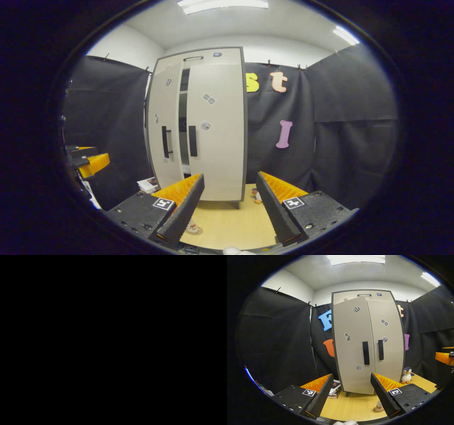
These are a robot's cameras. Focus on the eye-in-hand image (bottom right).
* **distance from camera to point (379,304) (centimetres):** 37.2
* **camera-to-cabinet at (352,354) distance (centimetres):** 42.9
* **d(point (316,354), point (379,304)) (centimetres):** 110.5
